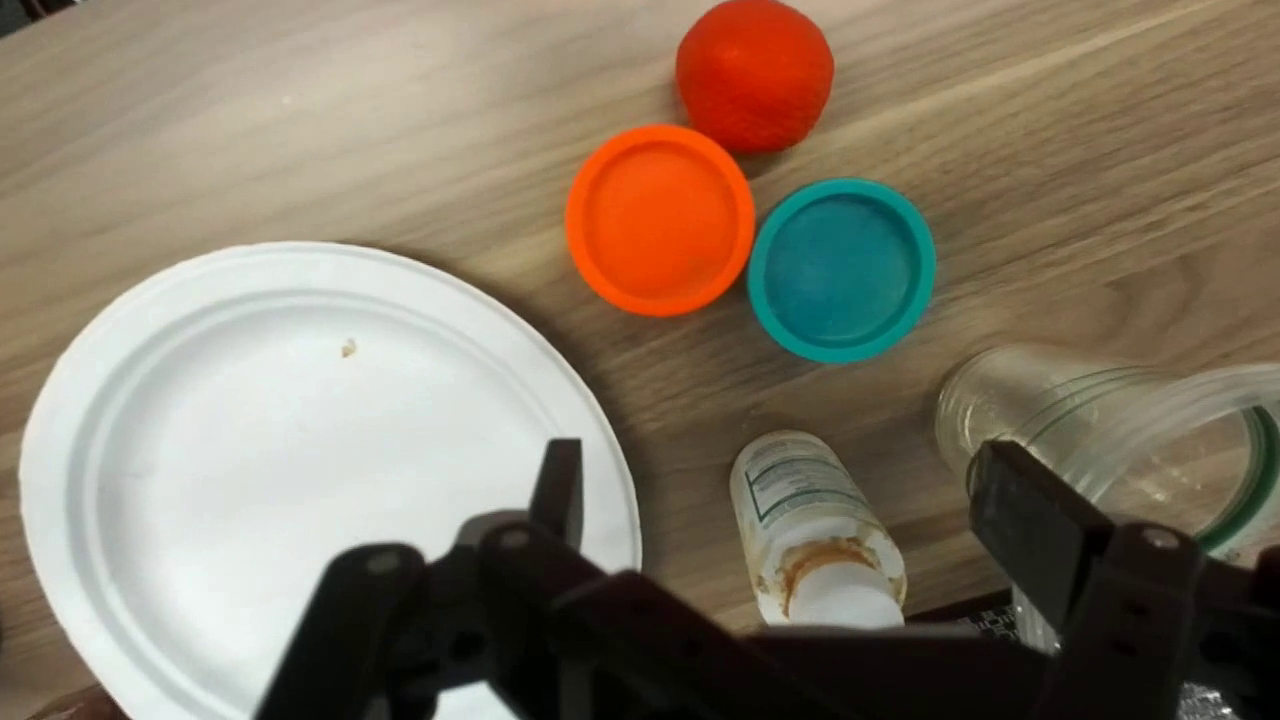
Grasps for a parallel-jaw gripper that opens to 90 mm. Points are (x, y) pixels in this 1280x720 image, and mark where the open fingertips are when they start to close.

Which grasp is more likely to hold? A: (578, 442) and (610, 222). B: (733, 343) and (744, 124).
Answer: B

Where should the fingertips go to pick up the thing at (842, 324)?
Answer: [[710, 335], [768, 136]]

